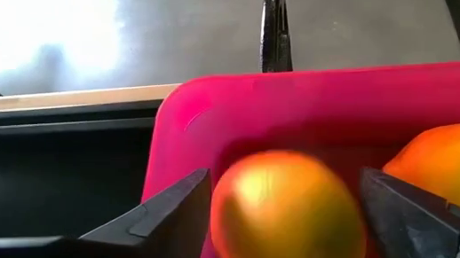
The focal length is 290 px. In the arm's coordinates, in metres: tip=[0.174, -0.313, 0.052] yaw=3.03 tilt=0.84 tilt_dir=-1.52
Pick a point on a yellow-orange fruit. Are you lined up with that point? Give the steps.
Yellow-orange fruit: at (286, 218)
Where the gripper would land, going straight down: (290, 179)
Gap right in the picture ≈ -0.001 m
Gap up in the picture ≈ -0.015 m
Picture right, in the arm's axes = (cos(yaw), sin(yaw)) = (cos(3.03), sin(3.03)) = (-0.994, 0.111)
Picture up, in the arm's axes = (-sin(yaw), cos(yaw)) = (-0.111, -0.994)
Move = gap right × picture right + gap up × picture up = -0.001 × (-0.994, 0.111) + (-0.015) × (-0.111, -0.994) = (0.003, 0.015) m
New position = tip + move = (0.174, -0.313) + (0.003, 0.015) = (0.177, -0.298) m
Distance to move = √(0.003² + 0.015²) = 0.015 m
Lined up (within 0.02 m)? 0.015 < 0.02, so yes
